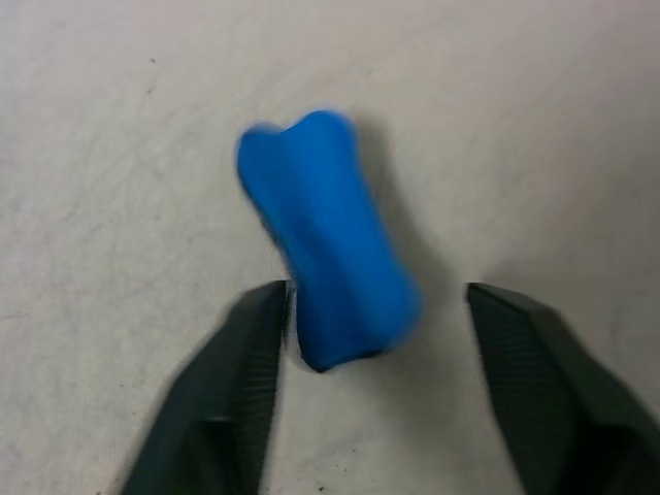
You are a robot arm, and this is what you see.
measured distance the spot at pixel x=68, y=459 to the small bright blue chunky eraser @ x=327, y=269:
9.0 cm
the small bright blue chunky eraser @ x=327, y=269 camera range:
10.3 cm
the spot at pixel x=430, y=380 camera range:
10.4 cm
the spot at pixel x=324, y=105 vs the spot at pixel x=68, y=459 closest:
the spot at pixel x=68, y=459
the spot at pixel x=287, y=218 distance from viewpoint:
10.9 cm
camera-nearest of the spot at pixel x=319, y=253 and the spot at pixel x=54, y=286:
the spot at pixel x=319, y=253
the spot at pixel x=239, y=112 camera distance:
14.3 cm
